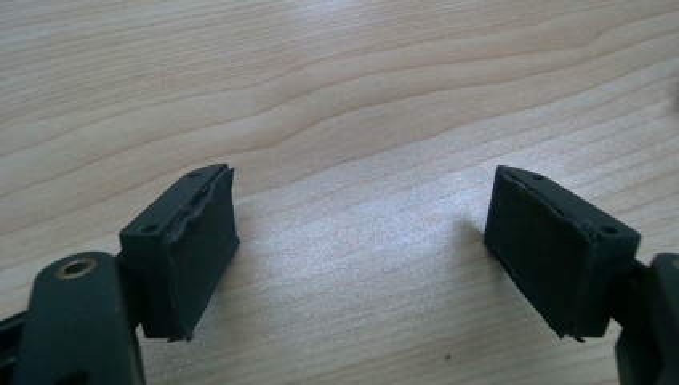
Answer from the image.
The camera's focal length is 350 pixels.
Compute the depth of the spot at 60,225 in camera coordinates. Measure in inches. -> 4.1 in.
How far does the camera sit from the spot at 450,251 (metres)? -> 0.102 m.
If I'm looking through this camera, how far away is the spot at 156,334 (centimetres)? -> 6.2 cm.
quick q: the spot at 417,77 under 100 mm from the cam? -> No.
